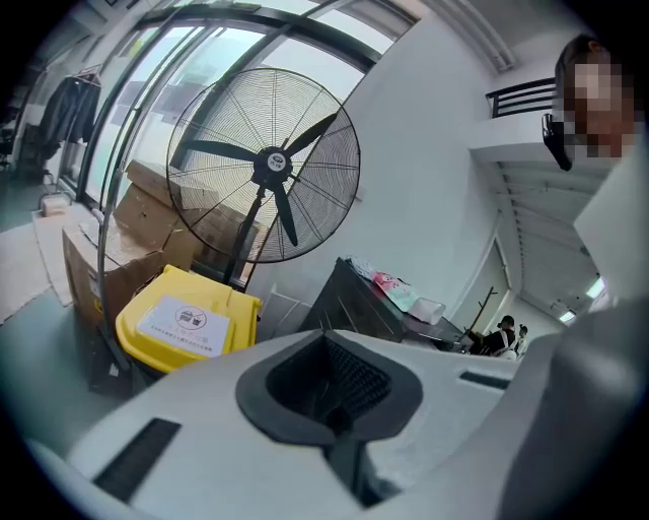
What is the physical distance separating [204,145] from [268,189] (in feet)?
0.94

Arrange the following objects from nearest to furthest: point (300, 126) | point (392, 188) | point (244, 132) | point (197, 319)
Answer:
point (197, 319) → point (244, 132) → point (300, 126) → point (392, 188)

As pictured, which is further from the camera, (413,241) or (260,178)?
(413,241)

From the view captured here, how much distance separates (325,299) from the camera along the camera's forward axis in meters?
0.68

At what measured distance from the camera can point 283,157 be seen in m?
0.46

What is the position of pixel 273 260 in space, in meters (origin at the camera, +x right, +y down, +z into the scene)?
(-0.216, 0.009, 0.625)

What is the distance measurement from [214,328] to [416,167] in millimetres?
1435

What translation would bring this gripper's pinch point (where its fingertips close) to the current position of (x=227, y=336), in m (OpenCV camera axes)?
(-0.276, 0.164, 0.245)

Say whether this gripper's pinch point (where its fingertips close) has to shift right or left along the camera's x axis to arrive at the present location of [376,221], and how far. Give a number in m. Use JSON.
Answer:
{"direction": "right", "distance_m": 0.348}

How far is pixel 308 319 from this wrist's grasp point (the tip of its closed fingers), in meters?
0.68

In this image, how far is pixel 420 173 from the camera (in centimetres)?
95.1

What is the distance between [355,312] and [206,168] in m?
0.70

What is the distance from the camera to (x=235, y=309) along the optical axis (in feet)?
1.56

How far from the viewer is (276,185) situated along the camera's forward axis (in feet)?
1.80

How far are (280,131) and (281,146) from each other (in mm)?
58

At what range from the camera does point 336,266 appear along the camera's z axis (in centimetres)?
69.6

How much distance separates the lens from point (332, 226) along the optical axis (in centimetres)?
70.2

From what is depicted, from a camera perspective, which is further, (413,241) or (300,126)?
(413,241)

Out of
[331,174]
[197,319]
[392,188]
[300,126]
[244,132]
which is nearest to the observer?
[197,319]

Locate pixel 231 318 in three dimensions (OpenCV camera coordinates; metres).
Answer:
(-0.294, 0.190, 0.422)

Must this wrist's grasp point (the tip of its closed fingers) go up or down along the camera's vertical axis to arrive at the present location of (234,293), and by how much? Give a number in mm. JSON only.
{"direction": "down", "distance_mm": 83}

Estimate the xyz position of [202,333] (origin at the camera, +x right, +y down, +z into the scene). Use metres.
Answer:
(-0.314, 0.194, 0.308)

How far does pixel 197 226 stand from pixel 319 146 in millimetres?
573

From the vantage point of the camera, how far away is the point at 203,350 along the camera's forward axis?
0.893ft

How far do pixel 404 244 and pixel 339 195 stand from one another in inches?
28.10

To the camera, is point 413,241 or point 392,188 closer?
point 392,188

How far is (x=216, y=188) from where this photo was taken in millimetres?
458
